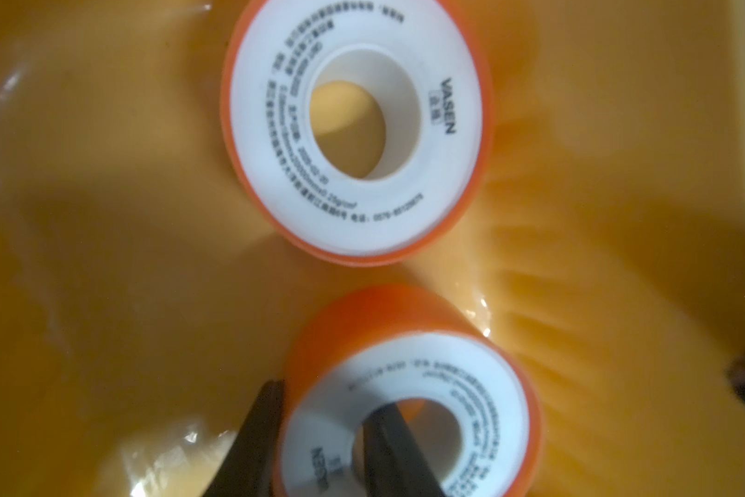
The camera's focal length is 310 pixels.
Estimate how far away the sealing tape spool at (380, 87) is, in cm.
7.5
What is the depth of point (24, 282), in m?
0.082
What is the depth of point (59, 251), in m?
0.085
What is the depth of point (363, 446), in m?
0.078
